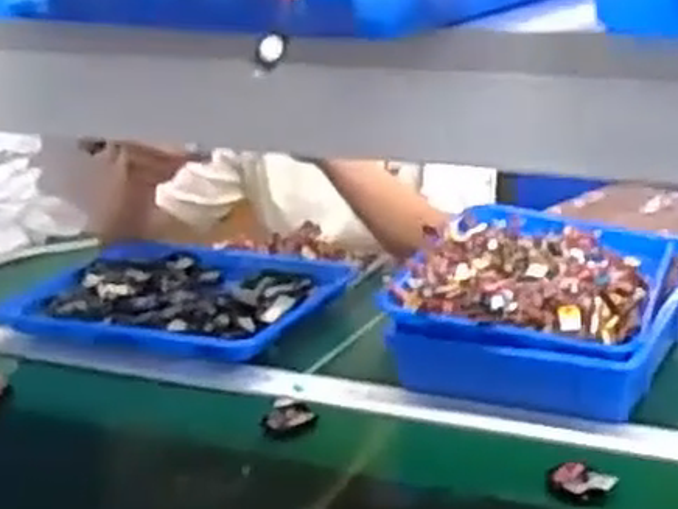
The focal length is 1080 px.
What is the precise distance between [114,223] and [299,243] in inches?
8.22

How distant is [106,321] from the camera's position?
111.8 centimetres

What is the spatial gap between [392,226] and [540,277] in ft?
0.578

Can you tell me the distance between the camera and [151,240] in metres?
1.325

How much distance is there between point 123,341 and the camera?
111.1 centimetres

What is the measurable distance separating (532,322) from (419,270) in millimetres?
144

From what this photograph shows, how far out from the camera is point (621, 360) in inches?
34.90

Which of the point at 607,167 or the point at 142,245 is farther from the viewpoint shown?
the point at 142,245

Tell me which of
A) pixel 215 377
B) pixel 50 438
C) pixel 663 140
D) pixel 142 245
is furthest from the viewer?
pixel 50 438

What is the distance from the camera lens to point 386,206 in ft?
3.621

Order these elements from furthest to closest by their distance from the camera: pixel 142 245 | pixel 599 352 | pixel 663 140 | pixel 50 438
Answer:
pixel 50 438 > pixel 142 245 > pixel 599 352 > pixel 663 140

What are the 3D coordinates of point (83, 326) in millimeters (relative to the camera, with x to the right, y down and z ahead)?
(-246, 69, 1122)

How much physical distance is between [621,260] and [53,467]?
2.733ft

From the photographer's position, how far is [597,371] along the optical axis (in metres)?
0.890

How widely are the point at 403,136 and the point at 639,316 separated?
0.572 meters

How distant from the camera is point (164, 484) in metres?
1.522

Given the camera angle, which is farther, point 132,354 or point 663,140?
point 132,354

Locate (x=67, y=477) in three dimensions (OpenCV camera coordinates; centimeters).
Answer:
(-35.9, 30.0, 155.7)

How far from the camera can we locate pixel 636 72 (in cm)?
39.3

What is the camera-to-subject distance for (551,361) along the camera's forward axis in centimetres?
91.5

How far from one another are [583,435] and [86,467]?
33.93 inches

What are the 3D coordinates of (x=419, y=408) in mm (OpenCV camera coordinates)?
(72, 137, 971)

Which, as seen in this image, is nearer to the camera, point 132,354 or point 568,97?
point 568,97
